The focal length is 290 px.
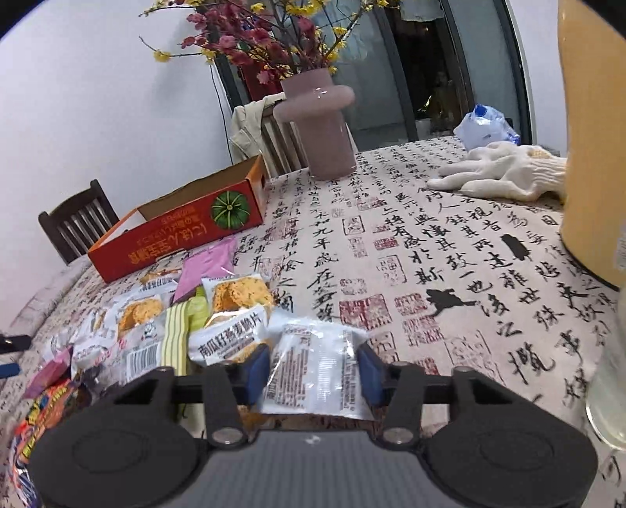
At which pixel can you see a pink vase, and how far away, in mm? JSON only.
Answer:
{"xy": [324, 128], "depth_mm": 440}

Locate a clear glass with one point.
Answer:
(610, 391)

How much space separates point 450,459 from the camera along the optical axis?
0.045 m

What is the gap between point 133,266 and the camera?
41.5 centimetres

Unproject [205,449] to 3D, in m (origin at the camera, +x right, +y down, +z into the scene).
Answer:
(-0.023, 0.035, 0.051)

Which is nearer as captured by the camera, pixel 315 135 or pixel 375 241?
pixel 375 241

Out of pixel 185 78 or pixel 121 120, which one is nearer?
pixel 121 120

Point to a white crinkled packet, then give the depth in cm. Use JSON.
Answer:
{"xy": [317, 371], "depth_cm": 12.1}

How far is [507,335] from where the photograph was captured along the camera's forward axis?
148 mm

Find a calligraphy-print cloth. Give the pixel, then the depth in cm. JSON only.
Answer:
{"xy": [430, 274], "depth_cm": 21.6}

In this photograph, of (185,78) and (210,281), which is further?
(185,78)

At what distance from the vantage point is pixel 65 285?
0.497m

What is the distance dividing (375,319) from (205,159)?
1856 mm

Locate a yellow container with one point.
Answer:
[595, 136]

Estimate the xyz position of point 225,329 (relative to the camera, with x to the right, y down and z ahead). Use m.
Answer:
(-0.061, 0.032, 0.190)

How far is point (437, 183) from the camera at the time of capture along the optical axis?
0.331m

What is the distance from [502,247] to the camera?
215 mm

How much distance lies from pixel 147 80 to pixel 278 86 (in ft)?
3.282

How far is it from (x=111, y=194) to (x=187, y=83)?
2.942ft

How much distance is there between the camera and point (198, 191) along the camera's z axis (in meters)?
0.569

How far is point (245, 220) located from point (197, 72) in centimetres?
172.9

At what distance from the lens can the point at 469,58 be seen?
1.422 metres
